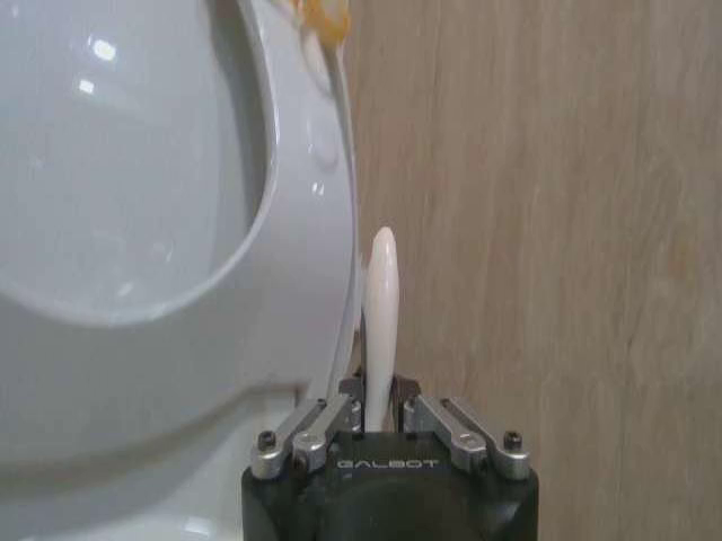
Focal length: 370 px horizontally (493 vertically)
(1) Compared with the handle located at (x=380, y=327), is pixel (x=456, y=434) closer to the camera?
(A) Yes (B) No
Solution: (A)
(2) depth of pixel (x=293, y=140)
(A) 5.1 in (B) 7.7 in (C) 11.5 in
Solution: (C)
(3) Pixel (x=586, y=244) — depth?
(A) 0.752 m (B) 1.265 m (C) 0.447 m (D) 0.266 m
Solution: (C)
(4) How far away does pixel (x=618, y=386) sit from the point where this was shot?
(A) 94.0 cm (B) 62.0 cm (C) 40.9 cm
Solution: (C)
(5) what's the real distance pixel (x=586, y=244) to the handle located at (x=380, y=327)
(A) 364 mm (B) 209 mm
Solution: (A)
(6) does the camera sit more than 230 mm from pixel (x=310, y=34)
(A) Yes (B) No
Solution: (A)
